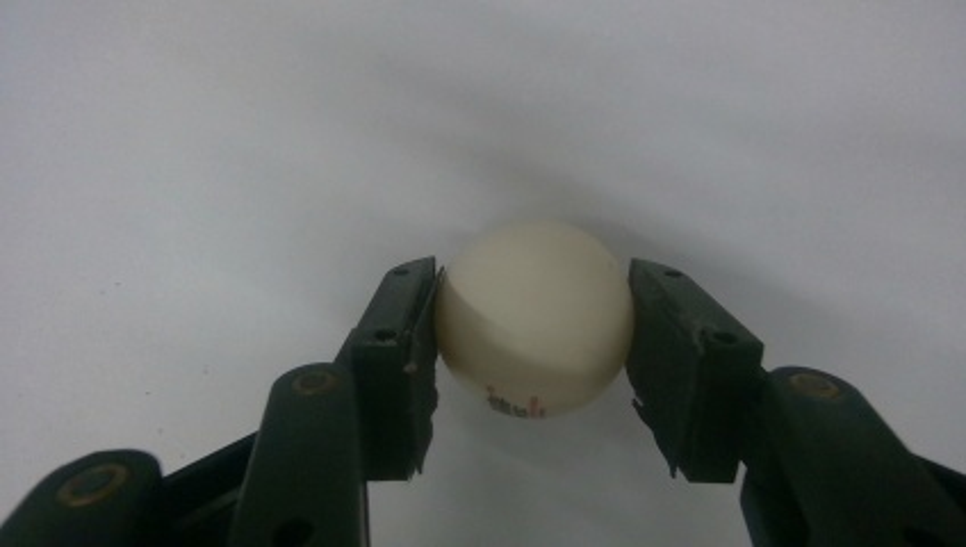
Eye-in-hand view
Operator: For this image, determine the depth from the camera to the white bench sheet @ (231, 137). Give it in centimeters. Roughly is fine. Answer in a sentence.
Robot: The white bench sheet @ (231, 137) is at a depth of 14 cm.
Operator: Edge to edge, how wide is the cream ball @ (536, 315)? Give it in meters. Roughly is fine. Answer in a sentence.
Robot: The cream ball @ (536, 315) measures 0.04 m across.
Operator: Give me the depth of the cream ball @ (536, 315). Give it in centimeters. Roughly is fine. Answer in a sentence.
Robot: From the viewpoint of this photo, the cream ball @ (536, 315) is 8 cm away.
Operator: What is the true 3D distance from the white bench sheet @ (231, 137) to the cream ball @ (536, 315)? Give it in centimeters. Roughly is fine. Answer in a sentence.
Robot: From the white bench sheet @ (231, 137) to the cream ball @ (536, 315) it is 11 cm.
